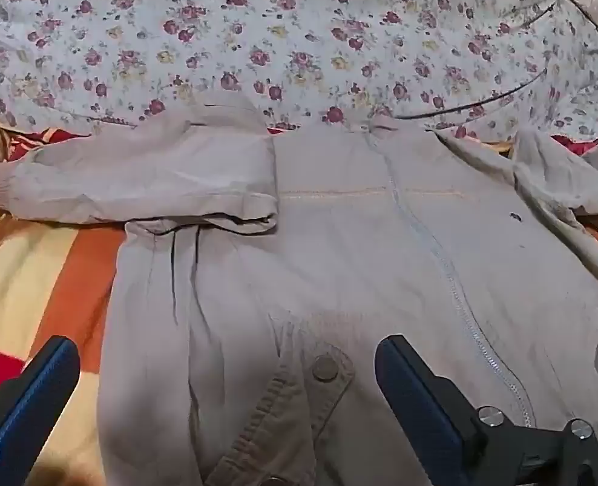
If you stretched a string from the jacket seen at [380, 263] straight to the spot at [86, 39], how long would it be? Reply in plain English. I'd say 0.551 m.
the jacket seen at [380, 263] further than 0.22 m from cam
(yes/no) yes
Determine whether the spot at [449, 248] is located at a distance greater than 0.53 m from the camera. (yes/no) no
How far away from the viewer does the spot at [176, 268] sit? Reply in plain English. Its depth is about 0.249 m.
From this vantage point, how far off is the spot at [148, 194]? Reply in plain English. It's 0.269 m away.
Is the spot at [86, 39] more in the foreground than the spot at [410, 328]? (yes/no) no
